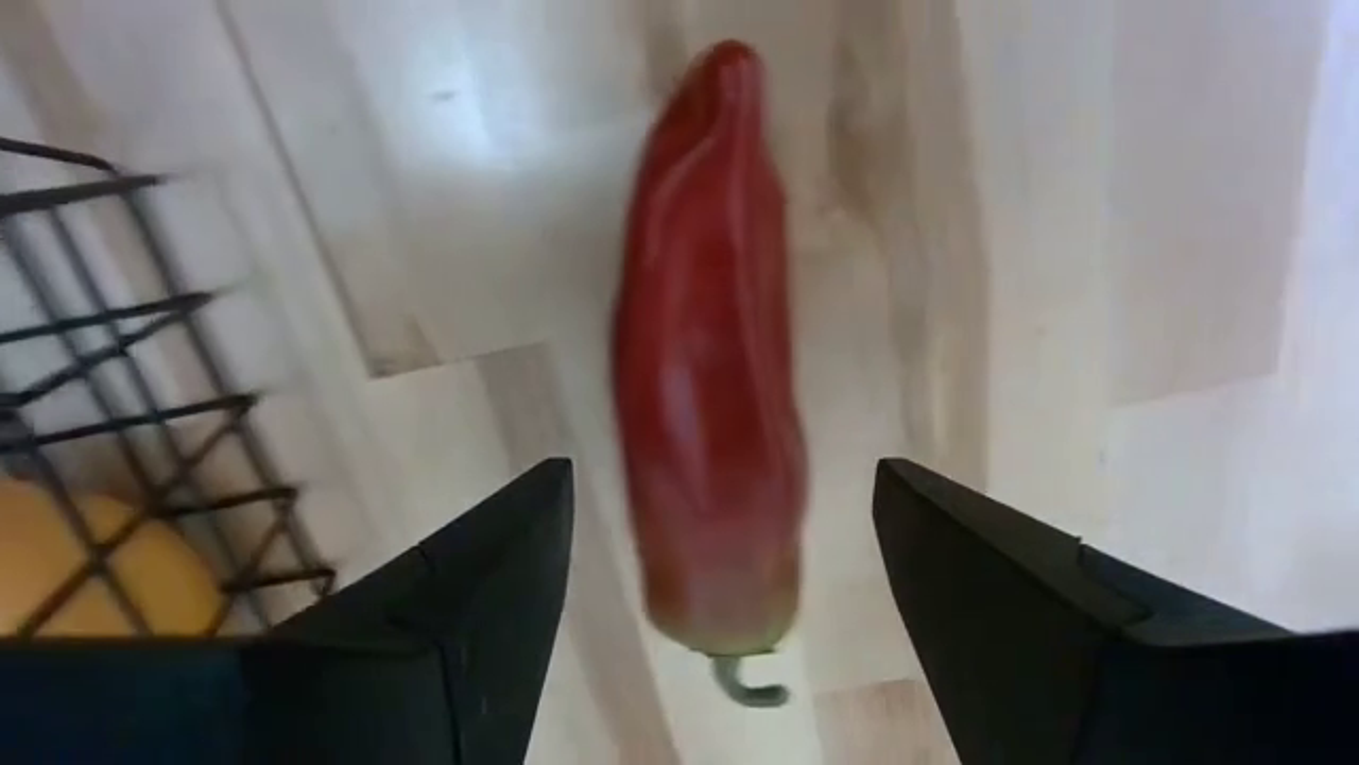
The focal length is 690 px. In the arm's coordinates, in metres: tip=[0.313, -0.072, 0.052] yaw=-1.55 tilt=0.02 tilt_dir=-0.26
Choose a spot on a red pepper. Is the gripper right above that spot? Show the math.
Red pepper: pixel (714, 449)
Spot straight below the gripper: (728, 424)
Offset right in the image ≈ -0.002 m
Offset up in the image ≈ -0.005 m
Image right, in the arm's axes = (cos(yaw), sin(yaw)) = (cos(-1.55), sin(-1.55)) = (0.021, -1.000)
Image up, in the arm's axes = (-sin(yaw), cos(yaw)) = (1.000, 0.021)
Move = offset right · image right + offset up · image up = -0.002 · (0.021, -1.000) + (-0.005) · (1.000, 0.021) = (-0.005, 0.002) m
Goal = tip + move = (0.313, -0.072) + (-0.005, 0.002) = (0.308, -0.070) m
Distance to move = √((-0.005)² + 0.002²) = 0.005 m
Lined up (within 0.02 m)? 0.005 < 0.02, so yes
